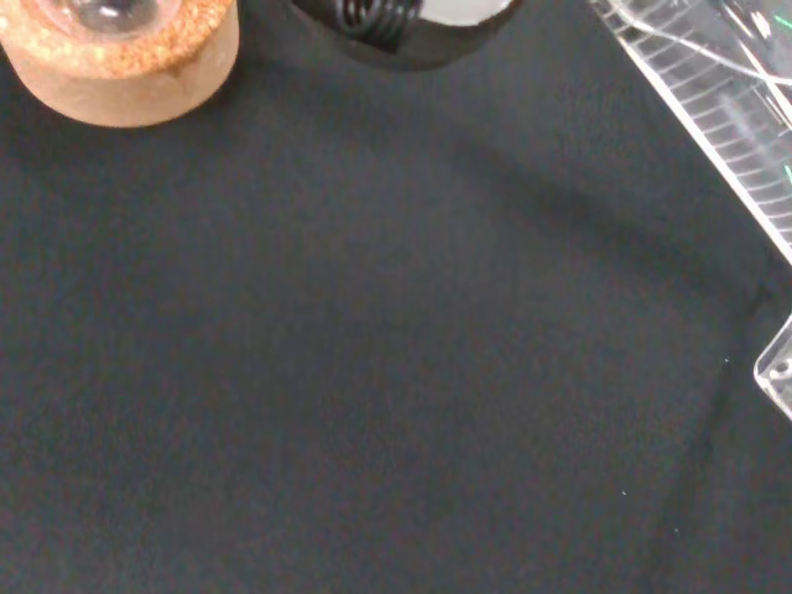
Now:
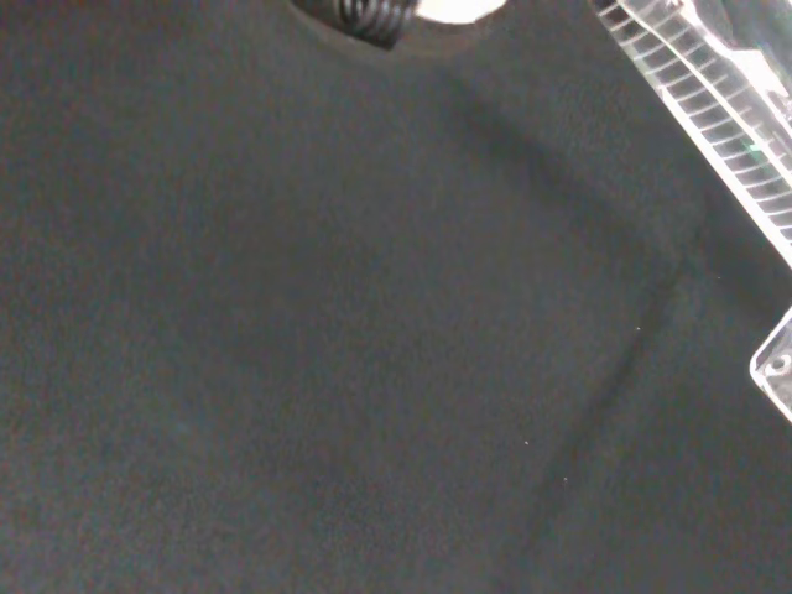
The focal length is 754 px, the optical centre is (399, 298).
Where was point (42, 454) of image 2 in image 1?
[126, 544]
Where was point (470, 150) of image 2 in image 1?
[512, 208]
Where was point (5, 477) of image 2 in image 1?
[91, 569]
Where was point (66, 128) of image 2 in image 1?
[134, 238]
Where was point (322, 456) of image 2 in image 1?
[404, 524]
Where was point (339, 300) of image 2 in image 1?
[401, 364]
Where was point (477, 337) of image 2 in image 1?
[549, 387]
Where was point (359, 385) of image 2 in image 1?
[433, 447]
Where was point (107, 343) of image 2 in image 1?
[181, 428]
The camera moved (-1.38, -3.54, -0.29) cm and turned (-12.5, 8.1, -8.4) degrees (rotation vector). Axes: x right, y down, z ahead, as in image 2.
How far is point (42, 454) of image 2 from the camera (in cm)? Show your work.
In image 1: (126, 544)
Lens distortion: small
Without the rotation = (126, 544) rotated by (12.5, -8.1, 8.4) degrees = (-10, 331)
Disparity in y = 331 - 454 = -123 px
Pixels from centre = 331 - 298 = 33 px
Depth = (focal length * move down - pixels from centre * move ahead) / disparity = (754 * (-3.54) - 33 * (-0.29)) / (-123) = (-2669.16 - (-9.57)) / (-123) = -2659.59 / (-123) = 21.6 cm
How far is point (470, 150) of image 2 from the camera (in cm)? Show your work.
In image 1: (512, 208)
Lens distortion: small
Without the rotation = (512, 208) rotated by (12.5, -8.1, 8.4) degrees = (432, 47)
Disparity in y = 47 - 150 = -103 px
Pixels from centre = 47 - 298 = -251 px
Depth = (focal length * move down - pixels from centre * move ahead) / disparity = (754 * (-3.54) - (-251) * (-0.29)) / (-103) = (-2669.16 - 72.79) / (-103) = -2741.95 / (-103) = 26.6 cm
